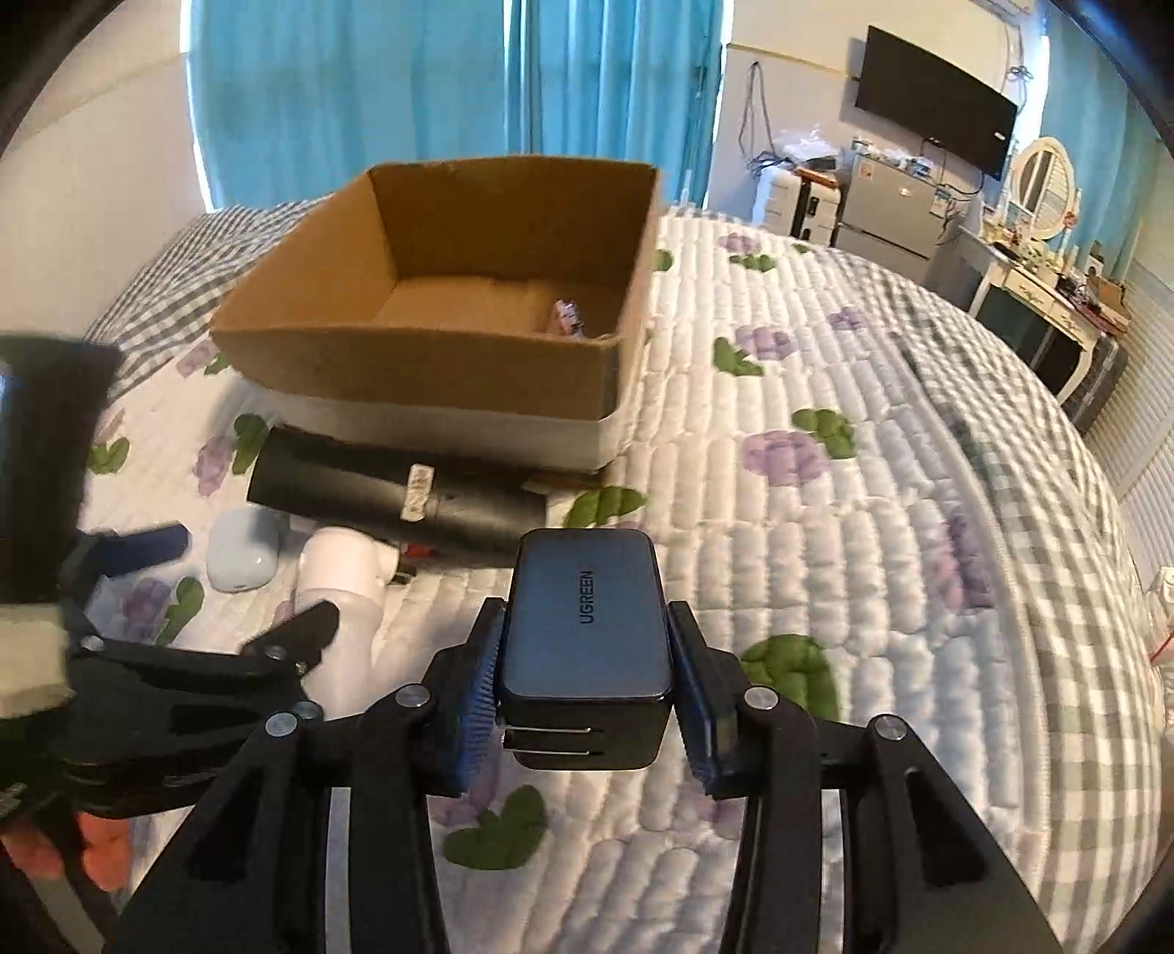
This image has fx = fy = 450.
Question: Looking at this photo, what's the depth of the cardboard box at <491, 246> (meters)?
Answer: Around 0.301 m.

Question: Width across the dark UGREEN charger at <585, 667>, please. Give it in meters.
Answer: Around 0.037 m.

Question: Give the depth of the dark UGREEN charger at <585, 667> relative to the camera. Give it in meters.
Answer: Around 0.092 m.

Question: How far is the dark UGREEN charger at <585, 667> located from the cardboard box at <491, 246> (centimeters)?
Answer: Around 31.4 cm.

